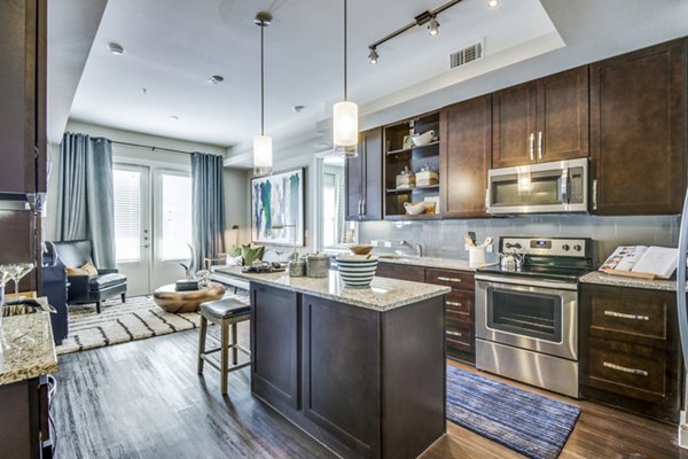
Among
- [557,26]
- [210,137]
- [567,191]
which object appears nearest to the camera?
[557,26]

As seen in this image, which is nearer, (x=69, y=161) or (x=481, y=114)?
(x=481, y=114)

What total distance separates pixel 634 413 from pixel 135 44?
4.86 m

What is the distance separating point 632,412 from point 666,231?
1353 millimetres

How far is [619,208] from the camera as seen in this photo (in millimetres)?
2574

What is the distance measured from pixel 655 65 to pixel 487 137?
3.98 feet

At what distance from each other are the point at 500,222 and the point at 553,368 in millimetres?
1468

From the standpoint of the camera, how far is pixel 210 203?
6.98m

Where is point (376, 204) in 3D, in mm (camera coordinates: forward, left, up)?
(4305, -406, 307)

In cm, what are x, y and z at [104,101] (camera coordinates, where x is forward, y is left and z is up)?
(465, 321, 172)

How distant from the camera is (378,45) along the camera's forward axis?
310cm

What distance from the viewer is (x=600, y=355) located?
2402 mm

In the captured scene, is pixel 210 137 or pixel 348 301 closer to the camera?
pixel 348 301

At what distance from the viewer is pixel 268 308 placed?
7.88ft

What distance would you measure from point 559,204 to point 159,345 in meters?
4.06

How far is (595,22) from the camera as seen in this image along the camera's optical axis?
210cm

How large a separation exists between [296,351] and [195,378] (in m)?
1.32

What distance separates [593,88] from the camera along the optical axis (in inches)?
105

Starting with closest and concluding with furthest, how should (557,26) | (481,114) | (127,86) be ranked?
(557,26)
(481,114)
(127,86)

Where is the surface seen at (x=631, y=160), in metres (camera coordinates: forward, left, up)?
(2.52, -2.09, 0.51)

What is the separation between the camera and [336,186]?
19.6 ft

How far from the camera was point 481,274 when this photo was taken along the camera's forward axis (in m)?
3.00

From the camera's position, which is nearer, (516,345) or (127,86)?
(516,345)
